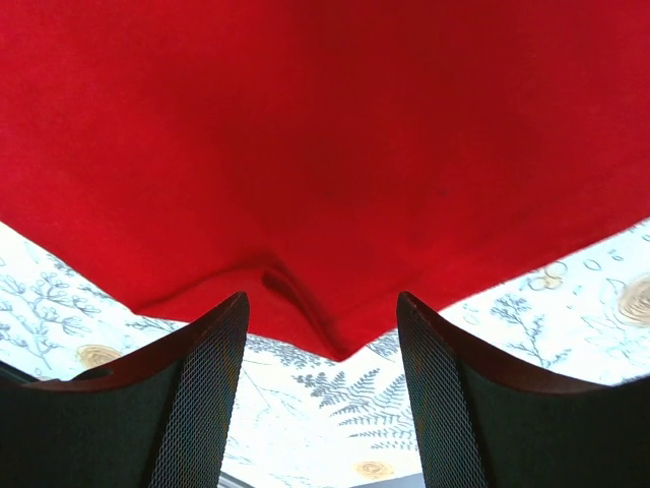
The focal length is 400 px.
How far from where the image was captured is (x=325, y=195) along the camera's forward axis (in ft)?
0.518

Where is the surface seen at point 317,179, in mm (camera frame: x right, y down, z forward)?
(-3, -27, 153)

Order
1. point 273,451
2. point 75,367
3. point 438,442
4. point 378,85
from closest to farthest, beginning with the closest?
point 438,442 → point 378,85 → point 75,367 → point 273,451

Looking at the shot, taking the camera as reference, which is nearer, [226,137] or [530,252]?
[226,137]

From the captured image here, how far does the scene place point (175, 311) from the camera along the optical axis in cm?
21.0

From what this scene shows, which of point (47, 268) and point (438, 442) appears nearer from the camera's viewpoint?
point (438, 442)

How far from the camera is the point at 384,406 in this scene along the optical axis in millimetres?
255

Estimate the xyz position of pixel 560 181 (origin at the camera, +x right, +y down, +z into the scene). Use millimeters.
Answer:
(86, -25, 145)

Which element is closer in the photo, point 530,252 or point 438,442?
point 438,442

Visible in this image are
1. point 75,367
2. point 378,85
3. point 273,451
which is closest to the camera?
point 378,85

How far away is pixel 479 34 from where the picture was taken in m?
0.117

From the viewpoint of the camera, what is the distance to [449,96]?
5.09 inches

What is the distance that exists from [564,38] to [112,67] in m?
0.142

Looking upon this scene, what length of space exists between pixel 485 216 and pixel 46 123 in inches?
6.76

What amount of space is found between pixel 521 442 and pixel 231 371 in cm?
8.6

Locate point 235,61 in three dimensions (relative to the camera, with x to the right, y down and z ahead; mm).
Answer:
(-29, -60, 128)

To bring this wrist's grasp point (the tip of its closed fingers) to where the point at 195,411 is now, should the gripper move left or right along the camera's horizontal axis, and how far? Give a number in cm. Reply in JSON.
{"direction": "left", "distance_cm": 2.7}

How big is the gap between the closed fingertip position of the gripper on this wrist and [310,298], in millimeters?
47

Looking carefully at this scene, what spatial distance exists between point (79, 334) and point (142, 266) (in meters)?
0.084

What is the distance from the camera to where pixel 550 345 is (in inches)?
7.96

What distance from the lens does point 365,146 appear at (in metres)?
0.143

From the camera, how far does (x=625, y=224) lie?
15.3 centimetres

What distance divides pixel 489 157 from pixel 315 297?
10.0 cm

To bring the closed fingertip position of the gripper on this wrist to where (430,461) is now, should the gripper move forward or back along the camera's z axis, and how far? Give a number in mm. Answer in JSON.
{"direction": "back", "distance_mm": 47}

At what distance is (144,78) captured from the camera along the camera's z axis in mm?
134

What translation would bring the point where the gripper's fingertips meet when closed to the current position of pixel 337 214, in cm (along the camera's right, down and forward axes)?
(0.6, -3.3, 1.3)

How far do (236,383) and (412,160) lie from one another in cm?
9.8
